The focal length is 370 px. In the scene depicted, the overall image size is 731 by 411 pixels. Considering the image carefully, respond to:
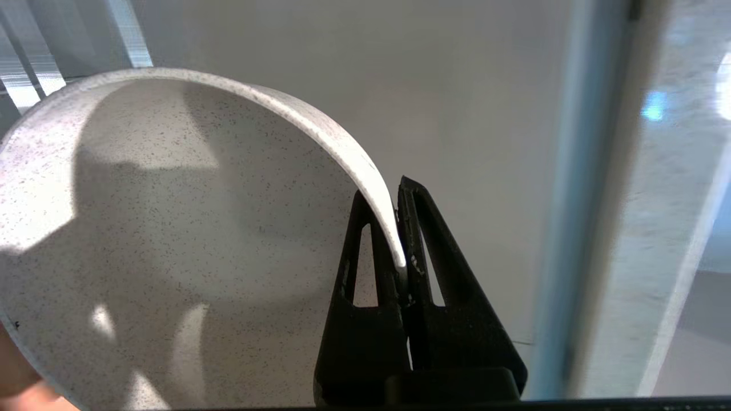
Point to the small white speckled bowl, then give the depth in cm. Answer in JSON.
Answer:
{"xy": [172, 228], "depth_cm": 17.0}

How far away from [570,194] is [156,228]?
248 millimetres

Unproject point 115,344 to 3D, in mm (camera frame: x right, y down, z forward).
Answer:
(-108, 58, 158)

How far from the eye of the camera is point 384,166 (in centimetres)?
27.1

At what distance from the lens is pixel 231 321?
18.0cm

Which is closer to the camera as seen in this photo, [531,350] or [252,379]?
[252,379]

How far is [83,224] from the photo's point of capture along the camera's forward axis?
15.0 centimetres

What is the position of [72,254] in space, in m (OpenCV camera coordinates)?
(-0.119, 0.018, 0.149)

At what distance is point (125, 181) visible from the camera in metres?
0.15

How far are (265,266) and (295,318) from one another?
2.9cm

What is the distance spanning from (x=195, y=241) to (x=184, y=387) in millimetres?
66

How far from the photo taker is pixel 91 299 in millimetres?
155

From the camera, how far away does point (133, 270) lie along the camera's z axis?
16.6 centimetres

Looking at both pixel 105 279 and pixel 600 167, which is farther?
pixel 600 167

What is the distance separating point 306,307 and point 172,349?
0.210 ft

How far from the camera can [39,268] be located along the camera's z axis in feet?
0.46

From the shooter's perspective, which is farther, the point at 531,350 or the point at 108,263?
the point at 531,350

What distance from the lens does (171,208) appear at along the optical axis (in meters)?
0.17
